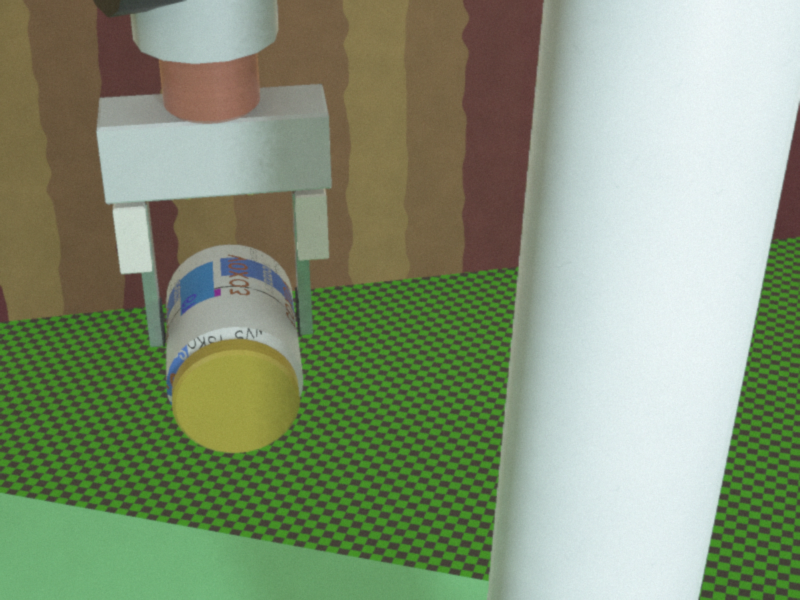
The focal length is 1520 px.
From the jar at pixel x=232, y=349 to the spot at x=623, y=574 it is 37.9 cm.
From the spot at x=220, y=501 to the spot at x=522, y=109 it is 99.1 cm.
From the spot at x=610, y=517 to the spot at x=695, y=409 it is 4.8 cm.
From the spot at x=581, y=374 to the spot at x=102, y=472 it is 207.3 cm.
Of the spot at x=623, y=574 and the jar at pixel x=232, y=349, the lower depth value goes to the spot at x=623, y=574.
